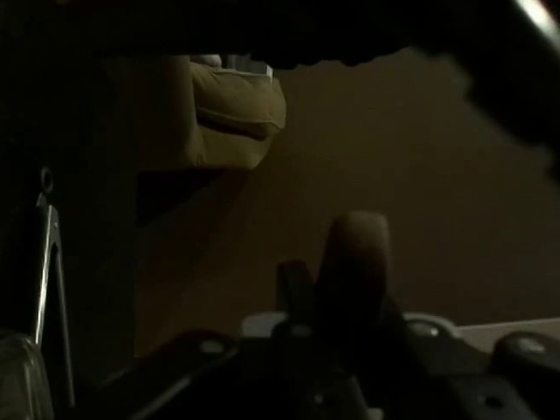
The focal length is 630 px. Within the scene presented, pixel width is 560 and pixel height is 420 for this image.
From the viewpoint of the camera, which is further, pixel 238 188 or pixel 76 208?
pixel 238 188

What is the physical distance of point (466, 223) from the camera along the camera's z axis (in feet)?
6.950

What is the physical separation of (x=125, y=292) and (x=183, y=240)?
1642 millimetres

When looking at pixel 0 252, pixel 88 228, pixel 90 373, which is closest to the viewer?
pixel 0 252

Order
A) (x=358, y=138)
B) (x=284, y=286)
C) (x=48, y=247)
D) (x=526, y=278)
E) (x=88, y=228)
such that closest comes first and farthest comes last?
(x=284, y=286) < (x=48, y=247) < (x=88, y=228) < (x=526, y=278) < (x=358, y=138)

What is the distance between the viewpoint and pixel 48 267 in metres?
0.459

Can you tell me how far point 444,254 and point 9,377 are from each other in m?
1.893

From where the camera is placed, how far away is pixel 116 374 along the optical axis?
60.0 centimetres

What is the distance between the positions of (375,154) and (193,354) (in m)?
2.189

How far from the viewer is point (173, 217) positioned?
2325mm

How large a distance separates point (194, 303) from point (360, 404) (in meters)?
2.128

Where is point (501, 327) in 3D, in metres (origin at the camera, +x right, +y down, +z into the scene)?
(0.658, 0.356, 1.975)

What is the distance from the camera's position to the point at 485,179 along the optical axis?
2.166 metres

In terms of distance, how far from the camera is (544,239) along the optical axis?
2065 millimetres

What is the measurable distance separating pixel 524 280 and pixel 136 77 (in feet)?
4.308

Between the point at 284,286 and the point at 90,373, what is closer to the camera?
the point at 284,286

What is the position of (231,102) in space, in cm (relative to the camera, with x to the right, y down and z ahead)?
(-14.1, -30.5, 180.5)

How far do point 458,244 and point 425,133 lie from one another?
41.3 cm

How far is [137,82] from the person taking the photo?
1.684 meters

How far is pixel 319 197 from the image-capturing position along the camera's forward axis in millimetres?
2246

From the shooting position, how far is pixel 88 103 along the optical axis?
62.7cm

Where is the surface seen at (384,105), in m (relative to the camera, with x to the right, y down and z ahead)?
(0.365, -0.372, 2.329)

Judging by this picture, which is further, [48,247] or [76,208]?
[76,208]
